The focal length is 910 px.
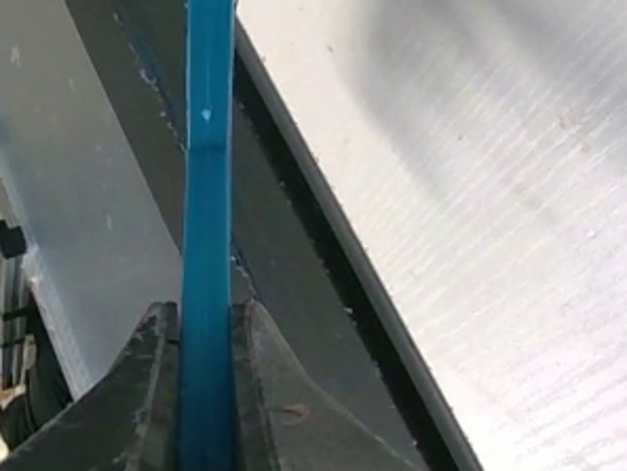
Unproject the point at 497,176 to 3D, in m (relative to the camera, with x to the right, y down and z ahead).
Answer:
(0.047, -0.016, 0.248)

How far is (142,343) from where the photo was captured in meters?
0.118

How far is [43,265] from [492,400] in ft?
1.968

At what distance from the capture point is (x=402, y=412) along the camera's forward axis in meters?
0.336

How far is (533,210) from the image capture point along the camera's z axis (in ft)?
0.787

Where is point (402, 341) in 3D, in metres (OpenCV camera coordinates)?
(0.030, 0.037, 0.332)

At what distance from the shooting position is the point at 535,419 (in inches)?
10.41

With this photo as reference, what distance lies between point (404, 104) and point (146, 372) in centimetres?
18.2

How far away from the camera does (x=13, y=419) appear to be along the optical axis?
1249 millimetres

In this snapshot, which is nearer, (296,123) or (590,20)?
(590,20)

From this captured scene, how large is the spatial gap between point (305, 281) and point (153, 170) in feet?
0.487

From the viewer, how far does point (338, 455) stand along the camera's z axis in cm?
8.5

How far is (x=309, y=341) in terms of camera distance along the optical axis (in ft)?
1.247

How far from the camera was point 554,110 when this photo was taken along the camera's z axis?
224mm

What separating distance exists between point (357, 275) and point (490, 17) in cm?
14.1

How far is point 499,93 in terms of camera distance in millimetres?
238

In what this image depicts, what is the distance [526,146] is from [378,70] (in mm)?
61

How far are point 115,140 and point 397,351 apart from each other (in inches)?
9.82

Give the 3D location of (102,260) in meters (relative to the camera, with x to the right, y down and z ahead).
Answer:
(-0.149, 0.016, 0.620)
